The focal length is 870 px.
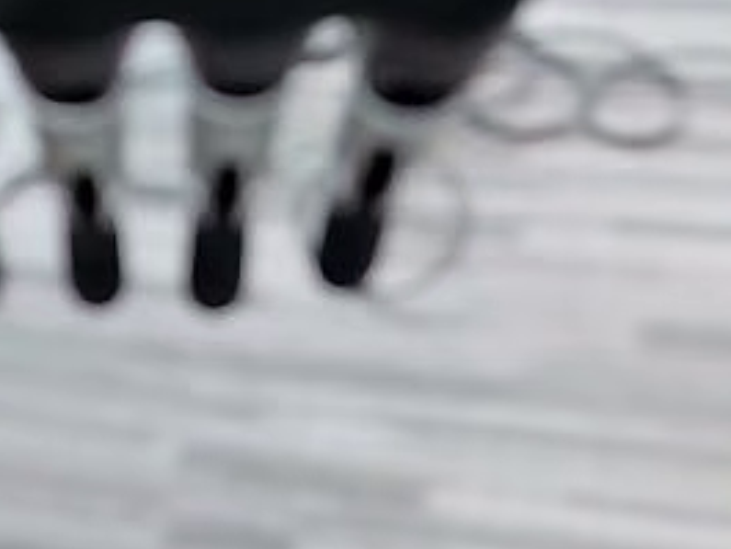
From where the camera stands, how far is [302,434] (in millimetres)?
802

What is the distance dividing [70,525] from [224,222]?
2.183ft

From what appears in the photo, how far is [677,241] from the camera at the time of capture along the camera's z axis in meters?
0.985

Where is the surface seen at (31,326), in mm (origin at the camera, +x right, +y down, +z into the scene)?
(-335, 47, 847)

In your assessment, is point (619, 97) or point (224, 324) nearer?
point (224, 324)

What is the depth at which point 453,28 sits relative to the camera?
0.303ft

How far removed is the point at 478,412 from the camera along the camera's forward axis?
835 millimetres

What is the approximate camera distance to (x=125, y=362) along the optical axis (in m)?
0.830

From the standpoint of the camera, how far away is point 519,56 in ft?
3.777

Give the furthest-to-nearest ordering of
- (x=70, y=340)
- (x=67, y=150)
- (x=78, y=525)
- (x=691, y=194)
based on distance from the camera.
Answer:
(x=691, y=194)
(x=70, y=340)
(x=78, y=525)
(x=67, y=150)

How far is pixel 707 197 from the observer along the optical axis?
3.373 feet

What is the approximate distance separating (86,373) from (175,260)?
162 mm

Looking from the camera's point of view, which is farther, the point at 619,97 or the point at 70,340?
the point at 619,97

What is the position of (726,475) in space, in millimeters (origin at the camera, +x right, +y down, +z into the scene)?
(300, 177, 819)

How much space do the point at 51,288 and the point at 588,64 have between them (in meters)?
0.669

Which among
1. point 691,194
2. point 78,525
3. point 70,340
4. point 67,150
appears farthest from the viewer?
point 691,194

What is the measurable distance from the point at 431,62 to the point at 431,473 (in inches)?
28.40

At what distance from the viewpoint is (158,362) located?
2.735ft

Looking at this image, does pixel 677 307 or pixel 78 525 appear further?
pixel 677 307

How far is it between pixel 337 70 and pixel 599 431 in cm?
53.0

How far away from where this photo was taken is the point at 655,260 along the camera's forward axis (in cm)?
96.8

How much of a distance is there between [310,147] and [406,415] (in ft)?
1.167

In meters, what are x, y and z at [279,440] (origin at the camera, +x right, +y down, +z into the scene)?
(-0.074, 0.150, 0.795)
